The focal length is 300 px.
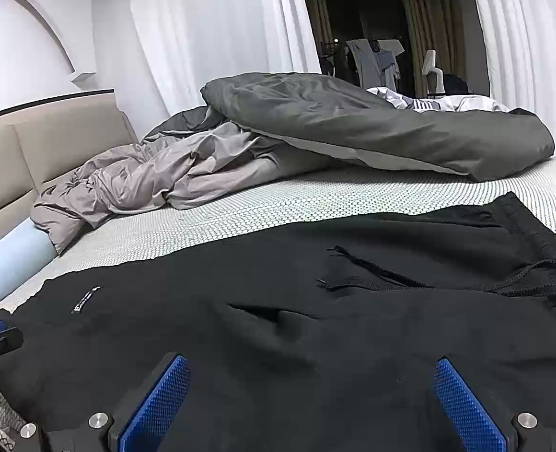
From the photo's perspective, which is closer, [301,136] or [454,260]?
[454,260]

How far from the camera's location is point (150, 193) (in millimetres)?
857

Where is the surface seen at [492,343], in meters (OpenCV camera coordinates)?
(0.134, 0.070, 0.138)

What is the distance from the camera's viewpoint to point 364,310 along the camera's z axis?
204 millimetres

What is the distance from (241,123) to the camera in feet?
2.553

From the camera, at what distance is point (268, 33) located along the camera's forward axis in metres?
1.540

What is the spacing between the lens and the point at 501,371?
118mm

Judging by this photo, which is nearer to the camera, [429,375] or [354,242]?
[429,375]

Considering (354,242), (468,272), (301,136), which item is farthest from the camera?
(301,136)

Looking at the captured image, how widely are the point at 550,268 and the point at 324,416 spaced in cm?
22.7

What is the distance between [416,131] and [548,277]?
434mm

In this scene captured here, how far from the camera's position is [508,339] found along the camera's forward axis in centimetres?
13.6

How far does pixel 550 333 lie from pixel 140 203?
97.8cm

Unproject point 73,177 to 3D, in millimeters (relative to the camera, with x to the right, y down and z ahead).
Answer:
(-844, -233, 992)

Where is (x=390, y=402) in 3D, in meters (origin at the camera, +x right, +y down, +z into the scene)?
(0.056, 0.088, 0.121)

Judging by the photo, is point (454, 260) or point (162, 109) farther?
point (162, 109)

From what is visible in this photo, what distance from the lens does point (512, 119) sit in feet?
1.768

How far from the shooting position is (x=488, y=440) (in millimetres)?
48

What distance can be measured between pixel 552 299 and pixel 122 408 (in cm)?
27.1

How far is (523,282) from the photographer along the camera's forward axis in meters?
0.176

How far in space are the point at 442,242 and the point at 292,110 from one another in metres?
0.514

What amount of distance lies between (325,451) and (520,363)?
0.128 metres

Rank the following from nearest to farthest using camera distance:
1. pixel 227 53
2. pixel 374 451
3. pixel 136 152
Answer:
pixel 374 451
pixel 136 152
pixel 227 53
